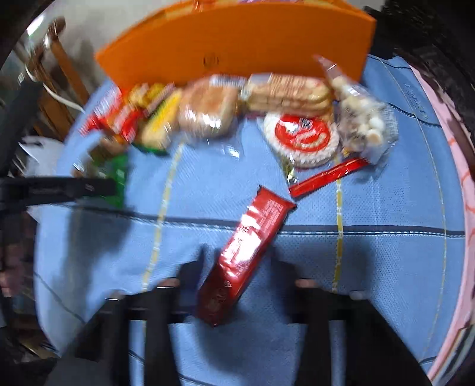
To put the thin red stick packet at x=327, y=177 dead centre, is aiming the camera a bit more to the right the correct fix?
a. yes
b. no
a
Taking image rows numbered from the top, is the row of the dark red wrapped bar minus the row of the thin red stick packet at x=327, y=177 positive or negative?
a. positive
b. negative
a
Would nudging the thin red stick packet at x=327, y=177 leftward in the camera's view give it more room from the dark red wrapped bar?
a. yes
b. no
b
